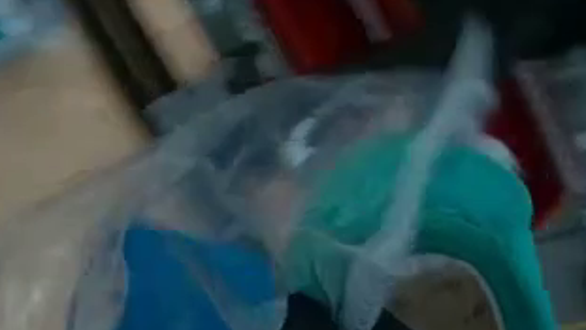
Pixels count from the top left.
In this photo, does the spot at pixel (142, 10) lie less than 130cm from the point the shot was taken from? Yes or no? yes
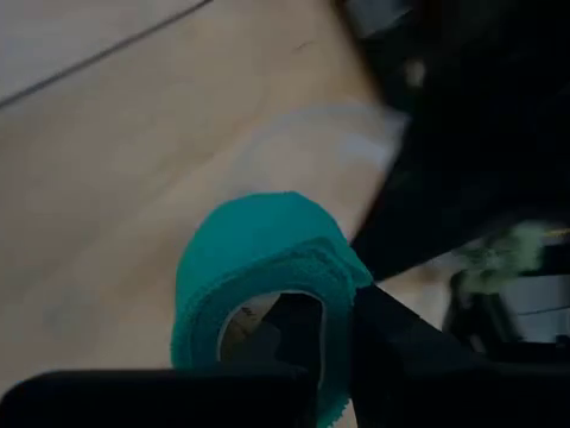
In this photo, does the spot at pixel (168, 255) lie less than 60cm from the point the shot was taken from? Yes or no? yes
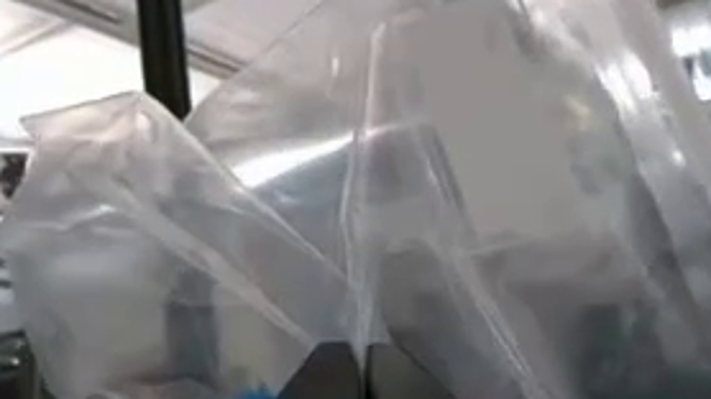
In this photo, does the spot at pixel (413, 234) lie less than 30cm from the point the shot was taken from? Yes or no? yes
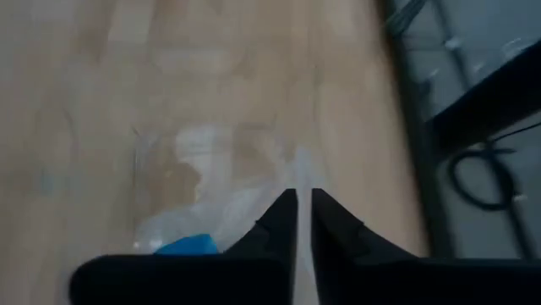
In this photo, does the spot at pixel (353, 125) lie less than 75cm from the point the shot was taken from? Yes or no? yes
